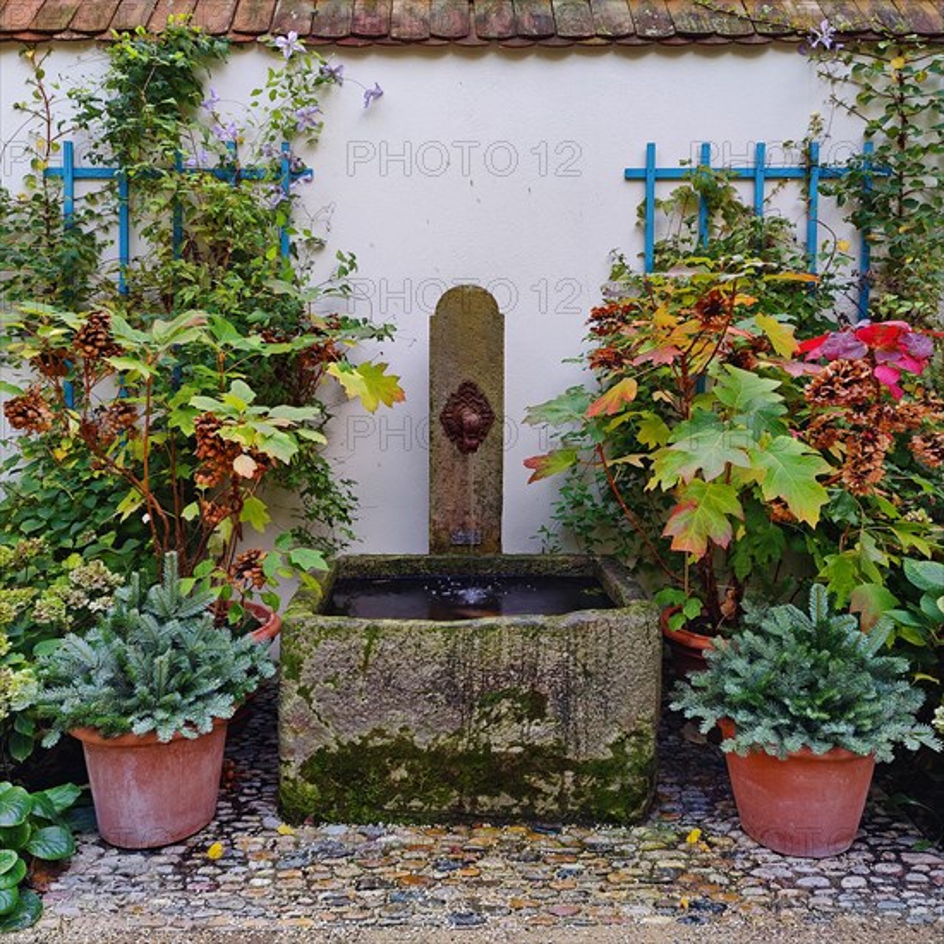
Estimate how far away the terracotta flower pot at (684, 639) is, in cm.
322.9
